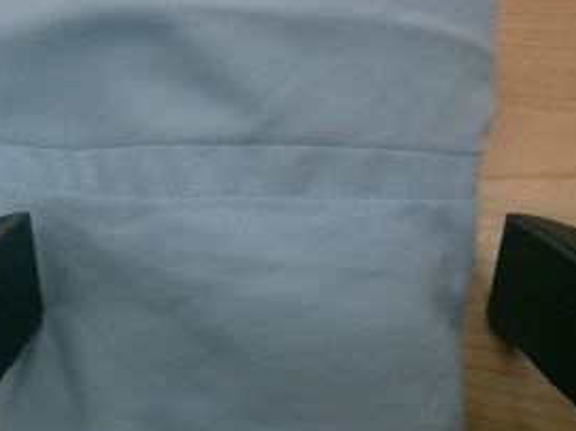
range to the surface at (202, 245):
90 millimetres.
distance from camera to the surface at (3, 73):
99 millimetres.
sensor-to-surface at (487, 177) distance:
107 millimetres.
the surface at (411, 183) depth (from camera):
95 millimetres.
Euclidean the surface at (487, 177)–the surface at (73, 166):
91 millimetres.
